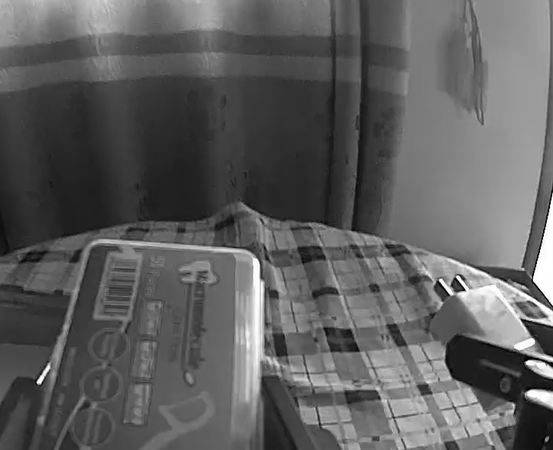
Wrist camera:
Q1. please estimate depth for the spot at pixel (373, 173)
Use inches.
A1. 26.9

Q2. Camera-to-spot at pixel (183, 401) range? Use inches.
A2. 3.9

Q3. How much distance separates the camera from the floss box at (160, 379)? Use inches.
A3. 4.0

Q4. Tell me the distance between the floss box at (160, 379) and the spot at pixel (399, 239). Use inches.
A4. 33.7

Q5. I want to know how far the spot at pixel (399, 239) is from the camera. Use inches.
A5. 35.9

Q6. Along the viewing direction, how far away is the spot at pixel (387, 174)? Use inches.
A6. 26.8

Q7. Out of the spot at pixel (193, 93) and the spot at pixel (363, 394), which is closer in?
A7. spot at pixel (363, 394)

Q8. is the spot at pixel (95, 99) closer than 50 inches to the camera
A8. yep

